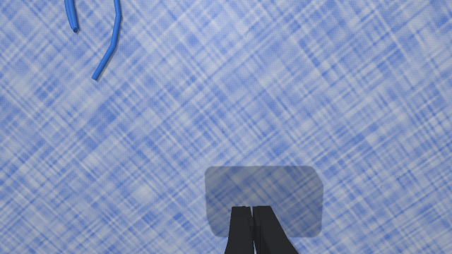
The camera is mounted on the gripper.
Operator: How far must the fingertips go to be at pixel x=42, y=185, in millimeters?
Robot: 144 millimetres
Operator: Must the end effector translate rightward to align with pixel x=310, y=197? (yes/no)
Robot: yes
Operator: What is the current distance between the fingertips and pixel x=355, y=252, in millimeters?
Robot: 98 millimetres
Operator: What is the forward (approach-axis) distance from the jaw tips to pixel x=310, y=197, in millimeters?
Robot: 31 millimetres
